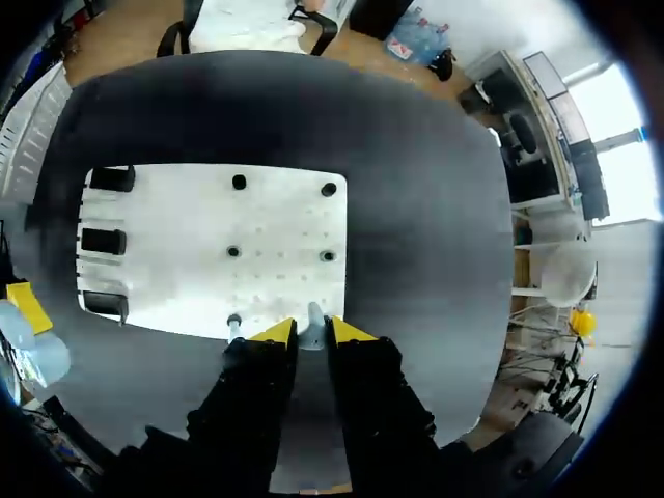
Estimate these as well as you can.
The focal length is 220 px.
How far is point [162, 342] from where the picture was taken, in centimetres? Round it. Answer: 16 centimetres, roughly.
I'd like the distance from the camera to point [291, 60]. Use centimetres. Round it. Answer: Approximately 21 centimetres.
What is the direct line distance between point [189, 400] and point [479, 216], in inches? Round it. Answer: Around 18 inches, point to point.
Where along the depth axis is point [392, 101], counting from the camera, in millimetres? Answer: Somewhere near 244 millimetres.
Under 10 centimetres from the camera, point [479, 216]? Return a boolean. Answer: false
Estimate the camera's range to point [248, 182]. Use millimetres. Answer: Estimated at 183 millimetres.
